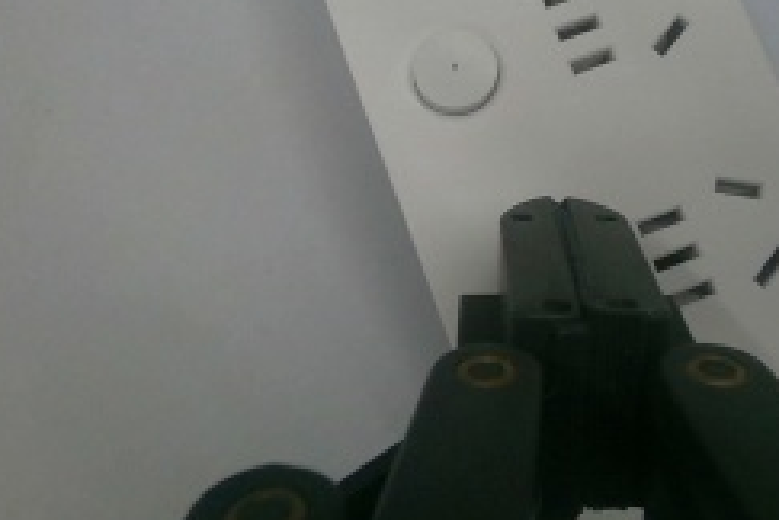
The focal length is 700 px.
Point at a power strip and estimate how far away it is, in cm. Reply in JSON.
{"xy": [559, 62], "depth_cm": 11.6}
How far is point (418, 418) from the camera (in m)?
0.065
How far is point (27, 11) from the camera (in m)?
0.150
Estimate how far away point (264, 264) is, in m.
0.142
